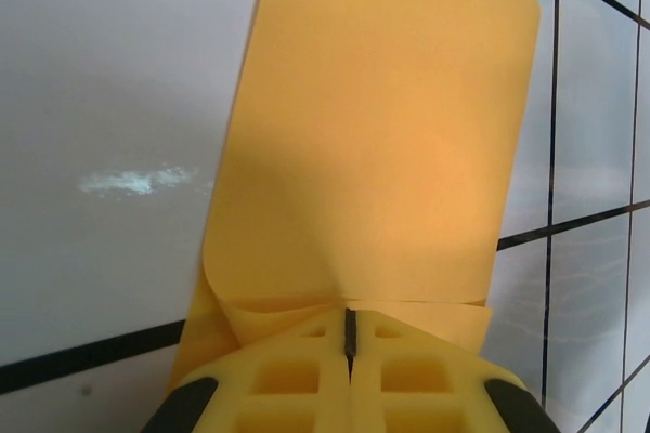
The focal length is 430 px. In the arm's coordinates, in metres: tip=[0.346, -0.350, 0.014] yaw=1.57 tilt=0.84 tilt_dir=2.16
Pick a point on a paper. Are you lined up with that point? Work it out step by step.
Paper: pixel (364, 178)
Where the gripper would land if lowered vertically: (338, 326)
Offset right in the picture ≈ 0.007 m
Offset up in the picture ≈ 0.034 m
Picture right, in the arm's axes = (cos(yaw), sin(yaw)) = (cos(1.57), sin(1.57)) = (0.001, 1.000)
Picture up, in the arm's axes = (-sin(yaw), cos(yaw)) = (-1.000, 0.001)
Move = offset right × picture right + offset up × picture up = 0.007 × (0.001, 1.000) + 0.034 × (-1.000, 0.001) = (-0.034, 0.007) m
Target = tip + move = (0.346, -0.350) + (-0.034, 0.007) = (0.312, -0.343) m
Length of the move = √((-0.034)² + 0.007²) = 0.035 m
Lined up (within 0.02 m)? 0.035 ≥ 0.02, so no
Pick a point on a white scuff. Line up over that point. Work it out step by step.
White scuff: pixel (135, 183)
Where the gripper would land if lowered vertically: (338, 326)
Offset right in the picture ≈ -0.043 m
Offset up in the picture ≈ 0.035 m
Picture right, in the arm's axes = (cos(yaw), sin(yaw)) = (cos(1.57), sin(1.57)) = (0.001, 1.000)
Picture up, in the arm's axes = (-sin(yaw), cos(yaw)) = (-1.000, 0.001)
Move = offset right × picture right + offset up × picture up = -0.043 × (0.001, 1.000) + 0.035 × (-1.000, 0.001) = (-0.035, -0.043) m
Target = tip + move = (0.346, -0.350) + (-0.035, -0.043) = (0.311, -0.393) m
Length of the move = √((-0.035)² + (-0.043)²) = 0.055 m
Lined up already (within 0.02 m)? 0.055 ≥ 0.02, so no
